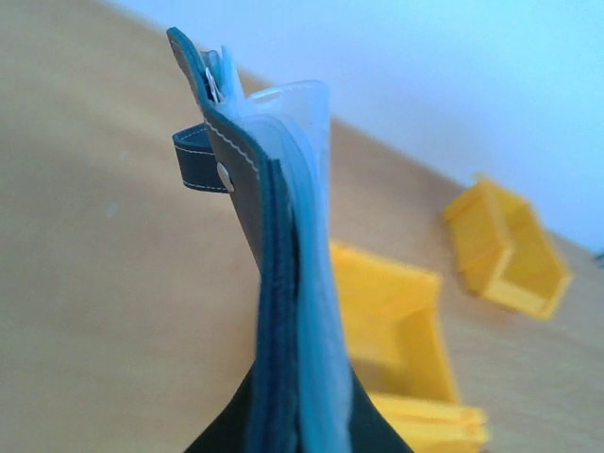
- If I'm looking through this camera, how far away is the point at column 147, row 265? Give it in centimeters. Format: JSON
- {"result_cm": 28.2}
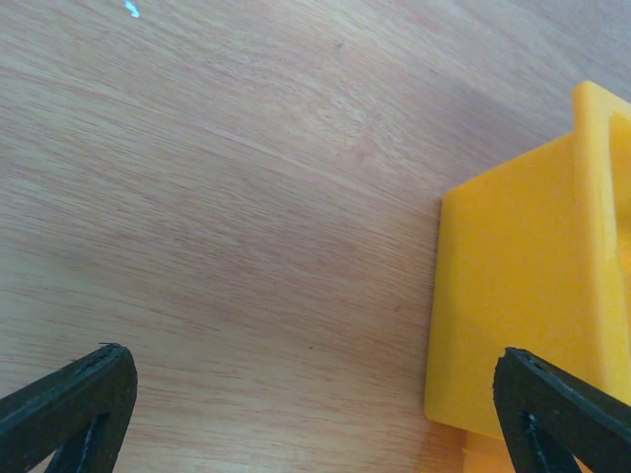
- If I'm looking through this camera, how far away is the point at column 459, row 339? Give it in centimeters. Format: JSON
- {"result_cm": 14.5}
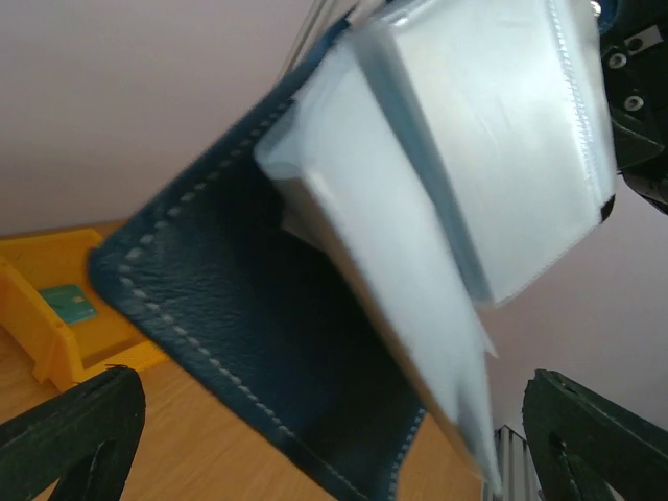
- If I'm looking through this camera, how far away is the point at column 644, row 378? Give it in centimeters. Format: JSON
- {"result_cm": 67.1}
